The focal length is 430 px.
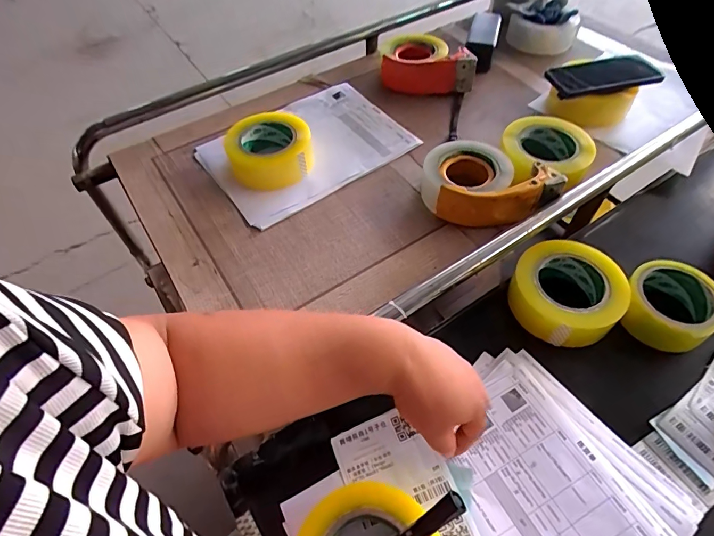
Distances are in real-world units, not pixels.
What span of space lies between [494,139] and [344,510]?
583 mm

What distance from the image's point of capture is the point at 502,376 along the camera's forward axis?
46.8 cm

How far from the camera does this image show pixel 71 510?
0.566 ft

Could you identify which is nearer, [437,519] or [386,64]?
[437,519]

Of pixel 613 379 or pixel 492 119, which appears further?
pixel 492 119

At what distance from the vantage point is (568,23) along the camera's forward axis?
0.821 metres

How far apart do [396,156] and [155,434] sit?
1.646 feet

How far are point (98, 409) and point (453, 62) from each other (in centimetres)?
70.9

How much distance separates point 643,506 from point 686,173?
49.6 cm

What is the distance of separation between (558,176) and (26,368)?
1.828ft

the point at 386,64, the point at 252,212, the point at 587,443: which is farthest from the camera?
the point at 386,64

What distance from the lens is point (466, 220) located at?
561 mm

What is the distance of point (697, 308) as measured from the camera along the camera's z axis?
0.502 meters

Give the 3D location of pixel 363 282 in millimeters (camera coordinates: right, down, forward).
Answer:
(8, 17, 526)

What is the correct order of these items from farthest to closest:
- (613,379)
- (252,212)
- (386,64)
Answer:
(386,64) > (252,212) > (613,379)

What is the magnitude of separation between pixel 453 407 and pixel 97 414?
25.7 cm

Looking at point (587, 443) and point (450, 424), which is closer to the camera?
point (450, 424)

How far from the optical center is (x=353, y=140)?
0.686 meters

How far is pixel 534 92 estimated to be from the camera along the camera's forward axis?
29.78 inches

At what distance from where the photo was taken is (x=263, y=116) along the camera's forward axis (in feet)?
2.147

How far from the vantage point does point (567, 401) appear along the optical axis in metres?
0.451

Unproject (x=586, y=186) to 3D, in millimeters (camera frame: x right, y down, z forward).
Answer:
(300, -106, 558)

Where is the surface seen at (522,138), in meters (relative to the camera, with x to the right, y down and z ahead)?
(0.239, -0.187, 0.616)
